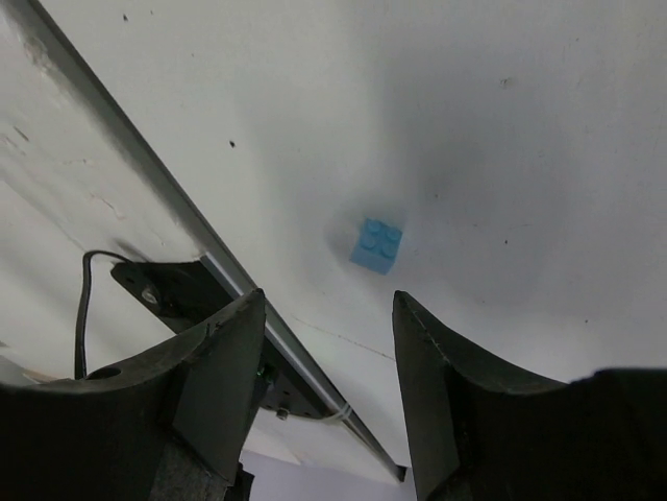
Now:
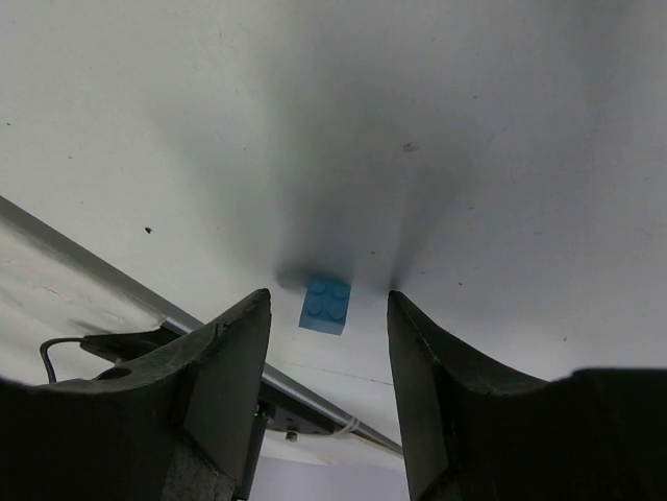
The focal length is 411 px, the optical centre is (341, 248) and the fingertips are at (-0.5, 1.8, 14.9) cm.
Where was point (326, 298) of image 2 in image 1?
[381, 237]
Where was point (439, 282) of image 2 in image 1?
[487, 237]
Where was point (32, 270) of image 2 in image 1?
[103, 174]
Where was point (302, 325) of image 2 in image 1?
[353, 258]
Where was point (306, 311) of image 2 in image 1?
[361, 245]
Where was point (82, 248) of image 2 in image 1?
[157, 159]
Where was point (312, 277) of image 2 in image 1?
[368, 219]
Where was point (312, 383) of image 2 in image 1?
[320, 352]
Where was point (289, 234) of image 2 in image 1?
[365, 165]
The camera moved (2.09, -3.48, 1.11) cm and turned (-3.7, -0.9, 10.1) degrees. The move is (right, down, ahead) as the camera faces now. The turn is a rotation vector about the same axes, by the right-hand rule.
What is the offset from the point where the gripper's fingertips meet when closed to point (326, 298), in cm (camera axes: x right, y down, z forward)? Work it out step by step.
In image 1: (381, 237)
Lens distortion: small
Corrected for the turn = (381, 237) rotated by (3.7, 0.9, -10.1) degrees = (383, 203)
Shift in y = 203 - 298 = -95 px
Pixels from centre = 203 - 248 = -45 px
Depth = (focal length × move down - pixels from centre × move ahead) / shift = (411 × (-3.48) - (-45) × 1.11) / (-95) = (-1430.28 - (-49.95)) / (-95) = -1380.33 / (-95) = 14.5 cm
Right of the camera = (x - centre x) × depth / focal length = (326 - 341) × 14.5 / 411 = -0.5 cm
Down from the camera = (y - centre y) × depth / focal length = (298 - 248) × 14.5 / 411 = 1.8 cm
From the fingertips = (right, down, depth) - fingertips = (-0.5, 1.8, 14.5) - (-0.5, 1.8, 14.9) = (0.0, 0.0, -0.4) cm
Is that point where the fingertips would close? yes
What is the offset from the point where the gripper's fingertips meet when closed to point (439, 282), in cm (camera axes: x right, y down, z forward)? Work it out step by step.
In image 1: (487, 237)
Lens distortion: small
Corrected for the turn = (487, 237) rotated by (3.7, 0.9, -10.1) degrees = (489, 184)
Shift in y = 184 - 282 = -98 px
Pixels from centre = 184 - 248 = -64 px
Depth = (focal length × move down - pixels from centre × move ahead) / shift = (411 × (-3.48) - (-64) × 1.11) / (-98) = (-1430.28 - (-71.04)) / (-98) = -1359.24 / (-98) = 13.9 cm
Right of the camera = (x - centre x) × depth / focal length = (439 - 341) × 13.9 / 411 = 3.3 cm
Down from the camera = (y - centre y) × depth / focal length = (282 - 248) × 13.9 / 411 = 1.1 cm
From the fingertips = (right, down, depth) - fingertips = (3.3, 1.1, 13.9) - (-0.5, 1.8, 14.9) = (3.8, -0.7, -1.0) cm
Is that point where the fingertips would close? maybe
